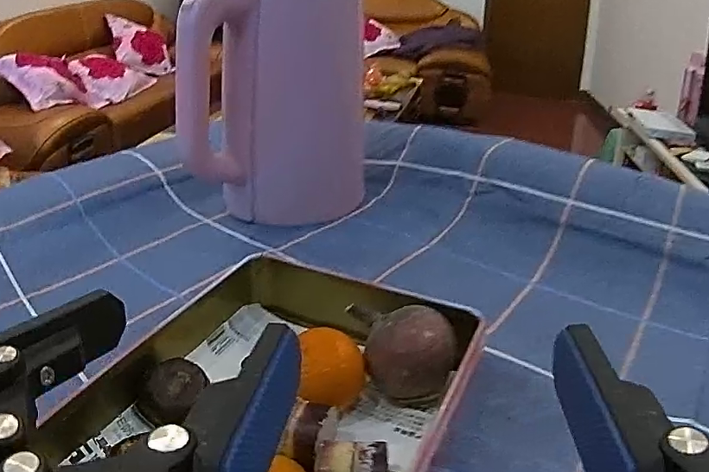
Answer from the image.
Rotating the picture 90 degrees counterclockwise, which would sit farther right, the pink kettle or the dark purple round fruit seen at 410,347?
the dark purple round fruit
Which side of the pink kettle is the inner side, facing the dark purple round fruit seen at 410,347, in the image, right or left?
right
For a close-range photo scan at the same distance, which of the dark purple round fruit seen at 410,347 or the pink kettle would take fewer shots to cover completely?
the dark purple round fruit
Compared with the pink kettle, is the dark purple round fruit seen at 410,347 the object that calls for a narrower grip from the robot hand?
yes
To keep the dark purple round fruit seen at 410,347 from colliding with the pink kettle, which sideways direction in the image should it not be moved, right or left?
left
